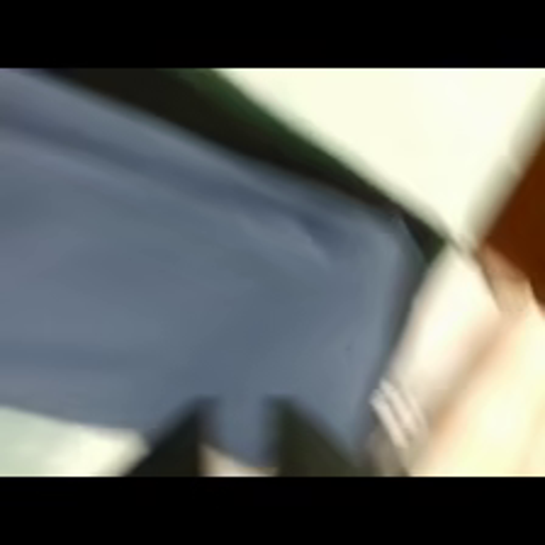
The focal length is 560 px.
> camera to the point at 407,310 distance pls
About 43.7 centimetres.
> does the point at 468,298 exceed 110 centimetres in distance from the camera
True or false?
False.
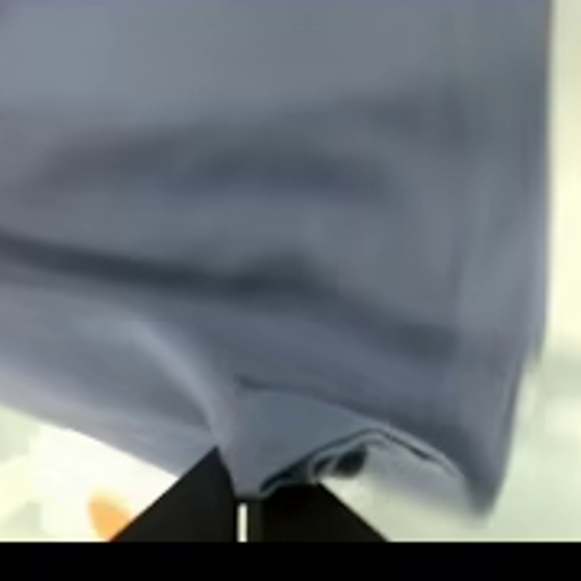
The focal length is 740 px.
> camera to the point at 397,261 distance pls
About 23.0 centimetres.
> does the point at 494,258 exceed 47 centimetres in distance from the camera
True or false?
False.
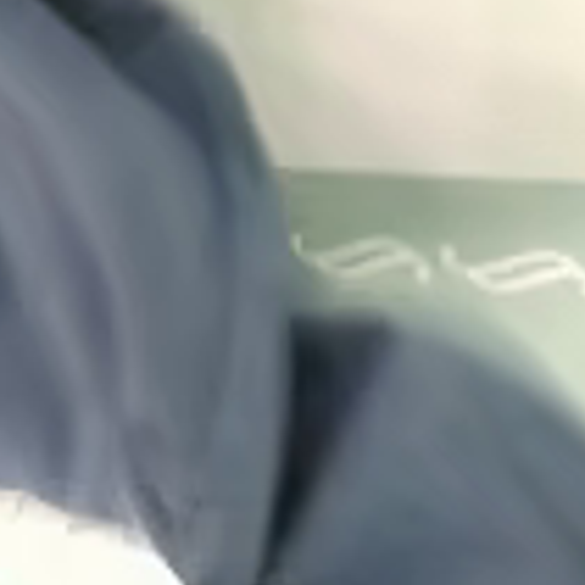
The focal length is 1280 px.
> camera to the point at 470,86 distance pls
About 27.7 centimetres.
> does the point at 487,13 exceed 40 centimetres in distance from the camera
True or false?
False.
